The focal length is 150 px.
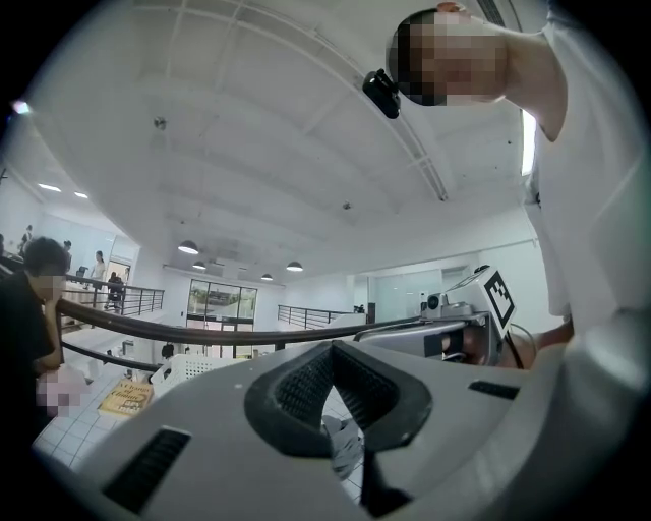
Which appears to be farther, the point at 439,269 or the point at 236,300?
the point at 236,300

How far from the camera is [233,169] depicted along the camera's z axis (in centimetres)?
249.5

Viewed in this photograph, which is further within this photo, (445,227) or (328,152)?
(445,227)

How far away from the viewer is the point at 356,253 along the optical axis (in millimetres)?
4271

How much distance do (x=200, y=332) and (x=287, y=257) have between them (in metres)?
5.943

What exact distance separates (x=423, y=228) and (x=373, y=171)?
160.7 centimetres

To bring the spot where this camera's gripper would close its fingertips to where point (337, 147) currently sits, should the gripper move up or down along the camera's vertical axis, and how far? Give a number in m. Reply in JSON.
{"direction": "up", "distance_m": 1.891}

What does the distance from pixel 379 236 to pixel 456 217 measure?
1803 millimetres

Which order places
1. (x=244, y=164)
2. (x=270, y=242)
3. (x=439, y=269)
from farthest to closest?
(x=270, y=242)
(x=439, y=269)
(x=244, y=164)

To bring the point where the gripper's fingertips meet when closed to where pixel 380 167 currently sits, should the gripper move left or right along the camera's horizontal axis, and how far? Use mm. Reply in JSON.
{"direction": "right", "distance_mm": 953}

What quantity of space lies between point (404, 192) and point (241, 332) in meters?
3.633

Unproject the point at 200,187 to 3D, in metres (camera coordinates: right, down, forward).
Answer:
(-2.964, -1.740, 2.815)

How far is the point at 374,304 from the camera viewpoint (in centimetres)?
372.9

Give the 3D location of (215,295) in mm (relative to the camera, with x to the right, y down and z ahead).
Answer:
(-5116, 1541, 6055)

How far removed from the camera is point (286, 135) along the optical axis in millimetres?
1918

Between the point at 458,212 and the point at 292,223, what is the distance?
4.184 meters

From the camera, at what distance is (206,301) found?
5786mm

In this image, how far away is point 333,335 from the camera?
1.117 metres

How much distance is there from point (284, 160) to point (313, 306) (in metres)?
4.663

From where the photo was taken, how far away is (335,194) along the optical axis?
333.1 cm

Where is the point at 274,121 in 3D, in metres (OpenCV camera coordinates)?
(-0.758, -1.998, 1.682)

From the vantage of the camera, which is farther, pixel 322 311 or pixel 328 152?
pixel 322 311

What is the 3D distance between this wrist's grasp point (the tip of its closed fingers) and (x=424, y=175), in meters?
3.000

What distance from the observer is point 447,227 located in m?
2.617

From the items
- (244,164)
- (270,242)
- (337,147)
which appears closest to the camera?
(337,147)

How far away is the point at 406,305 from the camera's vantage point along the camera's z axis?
4488mm

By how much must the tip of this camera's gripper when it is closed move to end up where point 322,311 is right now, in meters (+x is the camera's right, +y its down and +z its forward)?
(-0.157, 1.605, 4.850)
